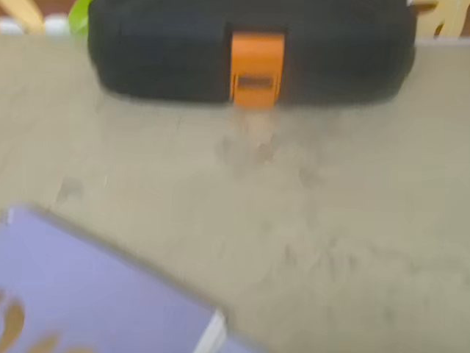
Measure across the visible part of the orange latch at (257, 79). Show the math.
Physical size ~ 5.4 cm
Opposite edges: (257, 34), (257, 107)
Size in pixels = 107 - 34 = 73 px
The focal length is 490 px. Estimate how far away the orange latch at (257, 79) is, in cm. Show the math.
Distance = focal length * physical size / size in pixels = 490 * 5.4 / 73 = 36.2 cm
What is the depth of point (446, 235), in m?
0.294
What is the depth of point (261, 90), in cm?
36.5
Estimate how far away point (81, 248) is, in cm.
26.7
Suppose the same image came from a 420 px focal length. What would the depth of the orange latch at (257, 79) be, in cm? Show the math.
Distance = focal length * physical size / size in pixels = 420 * 5.4 / 73 = 31.1 cm
